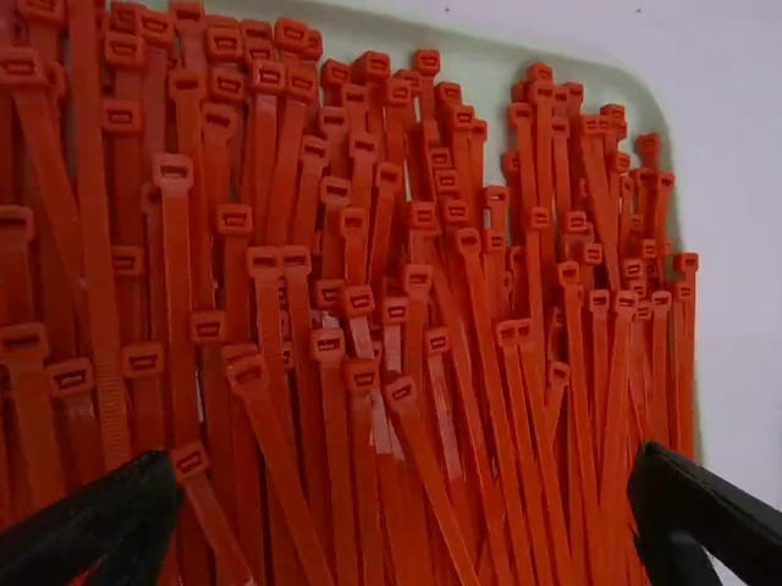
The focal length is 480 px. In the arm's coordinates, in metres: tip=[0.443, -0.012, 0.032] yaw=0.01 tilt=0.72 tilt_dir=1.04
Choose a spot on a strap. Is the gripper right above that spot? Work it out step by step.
Strap: at (326, 347)
Where the gripper would land: (342, 441)
Offset right in the image ≈ -0.005 m
Offset up in the image ≈ 0.026 m
Image right, in the arm's axes = (cos(yaw), sin(yaw)) = (cos(0.01), sin(0.01)) = (1.000, 0.010)
Image up, in the arm's axes = (-sin(yaw), cos(yaw)) = (-0.010, 1.000)
Move = offset right · image right + offset up · image up = -0.005 · (1.000, 0.010) + 0.026 · (-0.010, 1.000) = (-0.005, 0.026) m
New position = tip + move = (0.443, -0.012) + (-0.005, 0.026) = (0.438, 0.014) m
Distance to move = √((-0.005)² + 0.026²) = 0.026 m
Lined up (within 0.02 m)? 0.026 ≥ 0.02, so no
